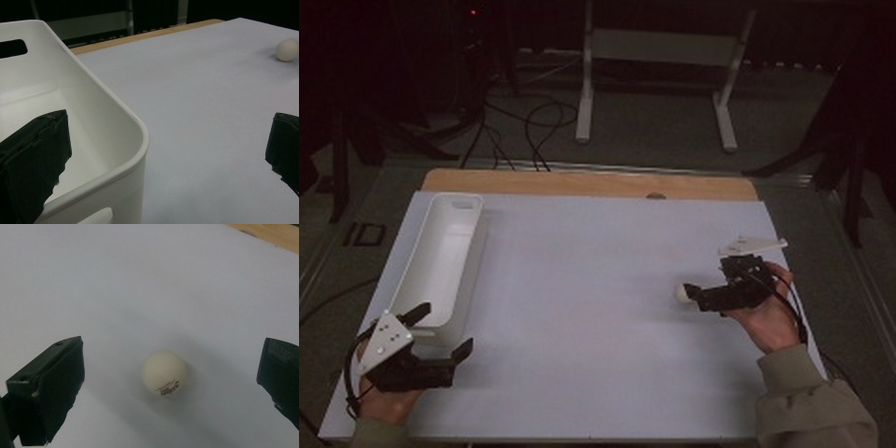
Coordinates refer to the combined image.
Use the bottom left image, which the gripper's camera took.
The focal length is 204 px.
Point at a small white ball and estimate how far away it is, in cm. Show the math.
Position in the image: (165, 374)
Edges: (148, 357), (180, 390)
Size in pixels = sqrt((180 - 148)^2 + (390 - 357)^2) = 46 px
Actual size: about 3.8 cm
Depth = focal length * actual size / size in pixels = 204 * 3.8 / 46 = 16.9 cm
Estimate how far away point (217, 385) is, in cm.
19.7
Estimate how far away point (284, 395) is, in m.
0.075
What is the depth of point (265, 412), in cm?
18.6
